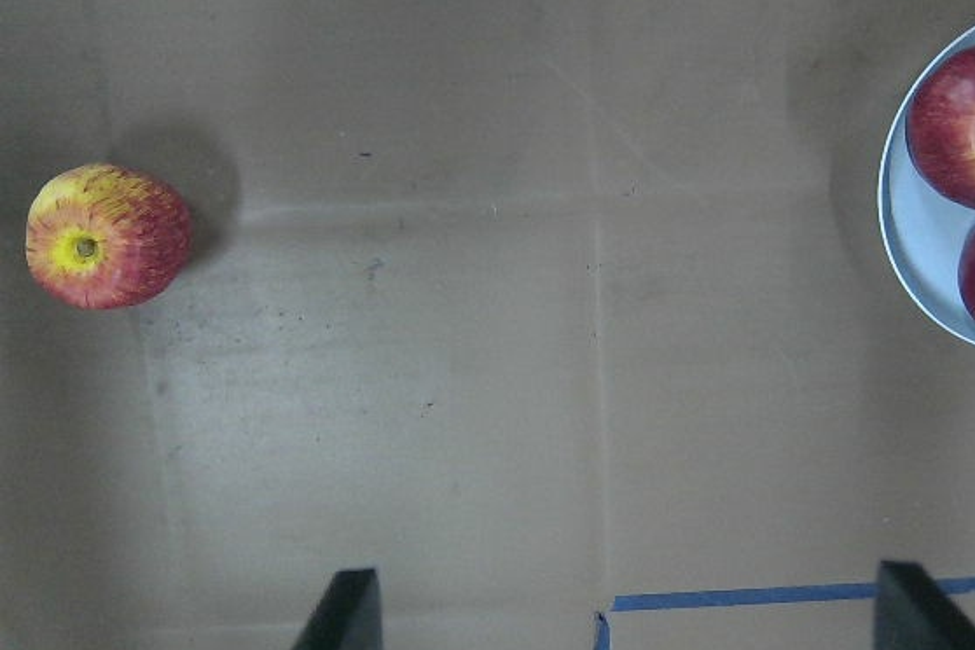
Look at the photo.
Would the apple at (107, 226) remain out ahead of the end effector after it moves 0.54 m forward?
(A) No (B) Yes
A
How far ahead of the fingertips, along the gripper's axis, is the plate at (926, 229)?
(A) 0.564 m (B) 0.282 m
B
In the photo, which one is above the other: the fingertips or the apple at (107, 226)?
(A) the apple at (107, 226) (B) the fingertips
A
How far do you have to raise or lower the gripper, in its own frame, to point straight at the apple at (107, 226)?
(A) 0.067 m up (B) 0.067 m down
A
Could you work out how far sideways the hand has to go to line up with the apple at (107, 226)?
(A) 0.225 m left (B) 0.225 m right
A
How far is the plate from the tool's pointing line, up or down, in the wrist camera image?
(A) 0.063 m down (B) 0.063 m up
B
